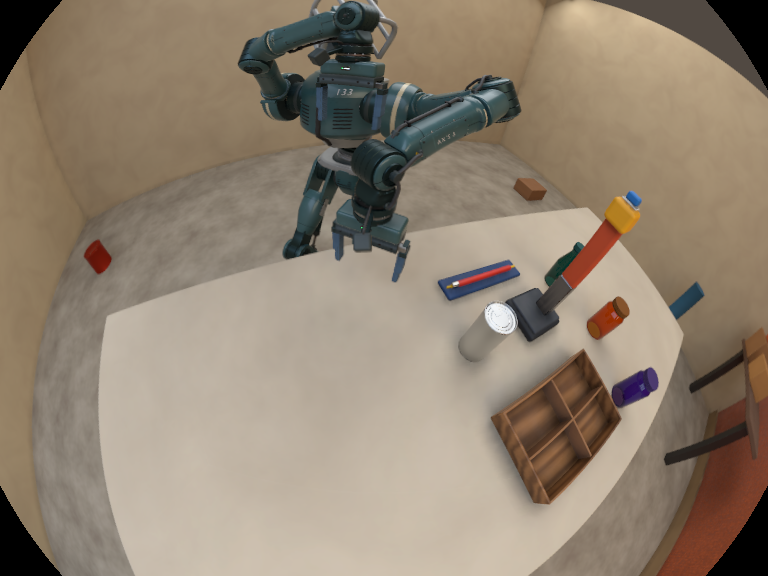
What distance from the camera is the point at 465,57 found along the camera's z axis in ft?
7.496

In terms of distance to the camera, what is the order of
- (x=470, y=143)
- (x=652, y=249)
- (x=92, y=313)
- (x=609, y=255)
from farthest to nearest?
(x=470, y=143), (x=652, y=249), (x=92, y=313), (x=609, y=255)

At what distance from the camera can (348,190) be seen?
1.010m

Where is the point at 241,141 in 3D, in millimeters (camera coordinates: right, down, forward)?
(-1578, -1622, 2263)

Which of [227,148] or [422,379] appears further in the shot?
[227,148]

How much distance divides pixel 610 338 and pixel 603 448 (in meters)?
0.348

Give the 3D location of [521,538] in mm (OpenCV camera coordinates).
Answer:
(261, 475, 277)

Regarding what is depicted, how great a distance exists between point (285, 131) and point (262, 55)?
2.558 m

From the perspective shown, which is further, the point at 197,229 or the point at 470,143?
the point at 470,143

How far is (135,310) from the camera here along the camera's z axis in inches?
17.76

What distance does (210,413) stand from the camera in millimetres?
369

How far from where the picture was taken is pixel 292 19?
140.6 centimetres

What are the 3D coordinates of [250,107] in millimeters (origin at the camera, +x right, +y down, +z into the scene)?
(-1394, -1885, 2008)

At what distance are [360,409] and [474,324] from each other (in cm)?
25.8

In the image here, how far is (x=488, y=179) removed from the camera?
2730 mm

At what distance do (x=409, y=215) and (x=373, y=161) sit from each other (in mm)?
1833

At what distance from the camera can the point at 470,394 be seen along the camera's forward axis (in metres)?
0.461

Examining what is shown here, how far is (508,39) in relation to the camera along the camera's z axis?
209.8cm

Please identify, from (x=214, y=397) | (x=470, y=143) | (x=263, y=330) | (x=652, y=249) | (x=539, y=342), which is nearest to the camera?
(x=214, y=397)

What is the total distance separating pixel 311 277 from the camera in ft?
1.910

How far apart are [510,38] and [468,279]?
13.222ft

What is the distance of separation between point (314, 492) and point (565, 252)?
1014mm
